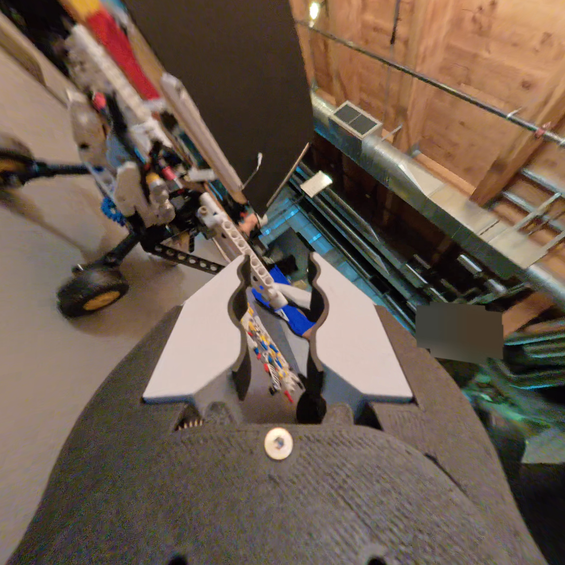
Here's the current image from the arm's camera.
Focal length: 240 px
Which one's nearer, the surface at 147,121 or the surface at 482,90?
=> the surface at 147,121
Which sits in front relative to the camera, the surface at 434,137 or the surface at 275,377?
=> the surface at 275,377
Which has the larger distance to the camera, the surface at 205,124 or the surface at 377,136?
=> the surface at 377,136
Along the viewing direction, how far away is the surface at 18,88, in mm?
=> 245 mm
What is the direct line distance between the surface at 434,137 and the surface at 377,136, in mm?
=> 799 mm
